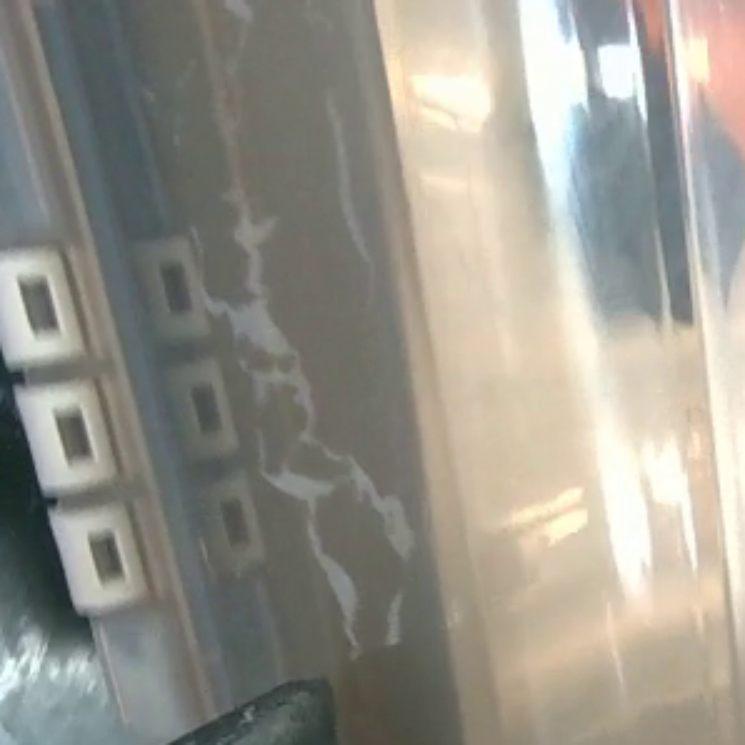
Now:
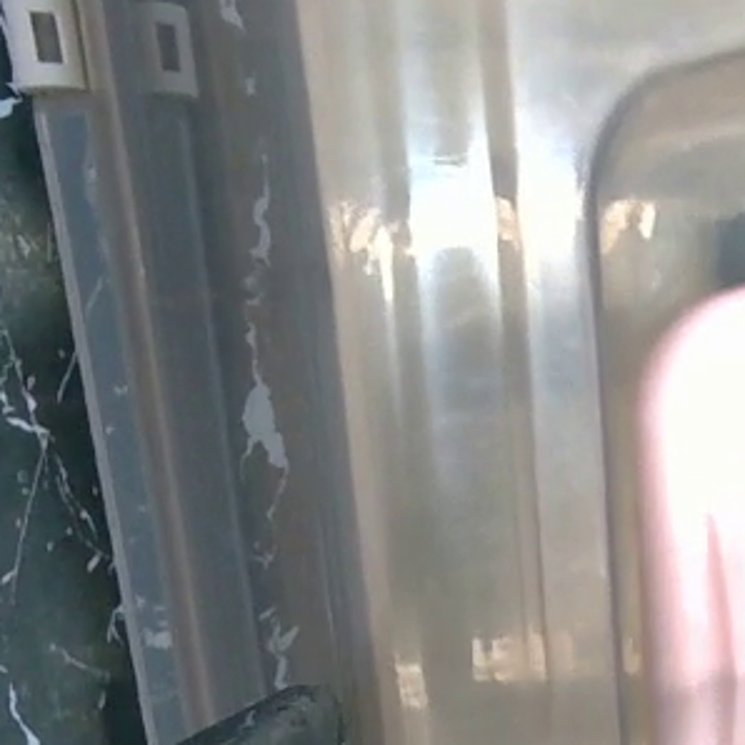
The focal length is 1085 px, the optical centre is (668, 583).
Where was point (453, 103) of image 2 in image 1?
out of view
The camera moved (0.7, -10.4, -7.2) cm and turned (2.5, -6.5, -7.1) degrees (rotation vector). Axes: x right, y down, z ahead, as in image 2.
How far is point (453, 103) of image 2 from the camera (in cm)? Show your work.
Match in image 1: out of view, so can't triangulate
Depth by eye: about 13.1 cm
